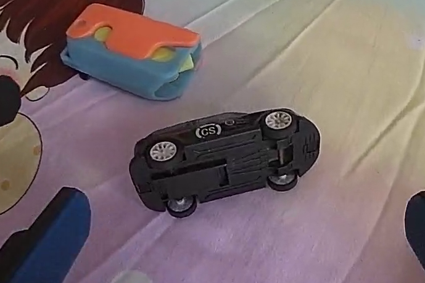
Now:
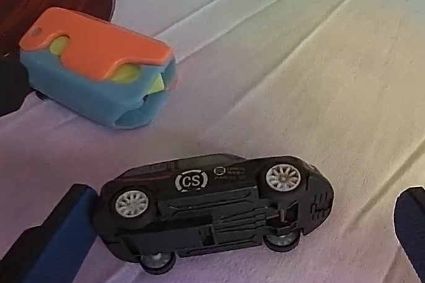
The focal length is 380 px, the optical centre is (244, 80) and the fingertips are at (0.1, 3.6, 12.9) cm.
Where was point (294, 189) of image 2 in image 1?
[286, 128]
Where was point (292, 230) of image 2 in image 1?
[290, 171]
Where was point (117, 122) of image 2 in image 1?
[156, 93]
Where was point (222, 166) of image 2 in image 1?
[232, 119]
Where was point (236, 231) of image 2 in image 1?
[246, 172]
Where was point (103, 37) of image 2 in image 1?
[140, 26]
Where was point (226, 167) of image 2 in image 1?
[234, 119]
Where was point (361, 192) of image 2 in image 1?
[356, 146]
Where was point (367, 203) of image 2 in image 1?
[362, 154]
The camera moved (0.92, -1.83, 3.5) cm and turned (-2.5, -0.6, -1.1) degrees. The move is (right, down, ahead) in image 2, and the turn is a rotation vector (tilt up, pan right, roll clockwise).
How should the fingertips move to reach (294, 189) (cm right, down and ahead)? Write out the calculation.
In image 1: (286, 128)
Lens distortion: small
Corrected for the turn = (286, 128) rotated by (2.5, 0.6, 1.1) degrees = (289, 112)
Disparity in y = 112 − 189 = -77 px
Pixels from centre = 112 − 80 = 32 px
Depth = (focal length × move down − pixels from centre × move ahead) / disparity = (380 × (-1.83) − 32 × 3.5) / (-77) = (-695.4 − 112) / (-77) = -807.4 / (-77) = 10.5 cm
Right of the camera = (x − centre x) × depth / focal length = (294 − 244) × 10.5 / 380 = 1.4 cm
Down from the camera = (y − centre y) × depth / focal length = (189 − 80) × 10.5 / 380 = 3.0 cm
Offset = (right, down, depth) − fingertips = (1.4, 3.0, 10.5) − (0.1, 3.6, 12.9) = (1.3, -0.6, -2.4) cm
Between the fingers? maybe
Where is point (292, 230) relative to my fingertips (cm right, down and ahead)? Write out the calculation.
In image 1: (290, 171)
Lens distortion: too large to triangulate
Depth by eye ≈ 11.4 cm
Right of the camera ≈ 1.5 cm
Down from the camera ≈ 4.8 cm
Offset = (right, down, depth) − fingertips = (1.5, 4.8, 11.4) − (0.1, 3.6, 12.9) = (1.4, 1.2, -1.5) cm
Between the fingers? yes
